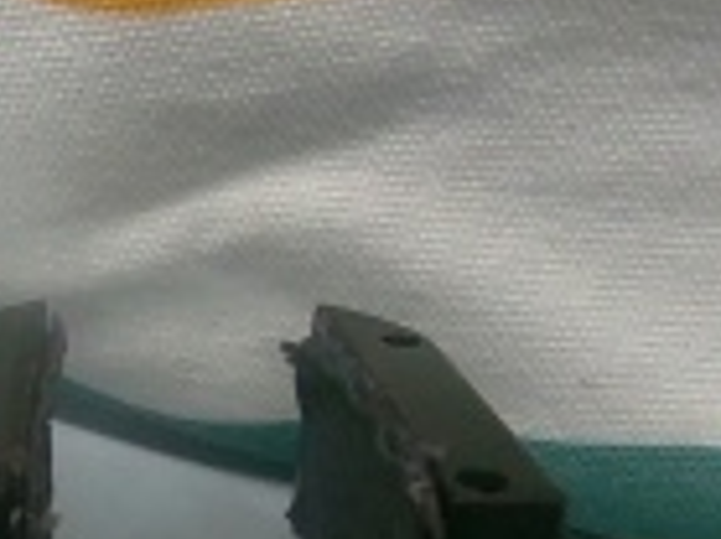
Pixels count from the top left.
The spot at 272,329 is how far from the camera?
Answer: 11.9 cm
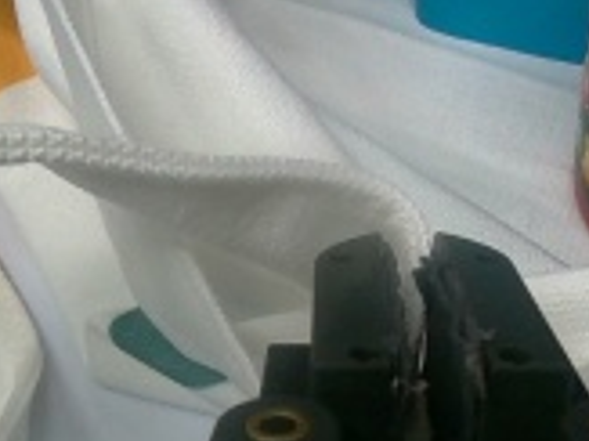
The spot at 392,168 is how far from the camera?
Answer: 17.6 cm
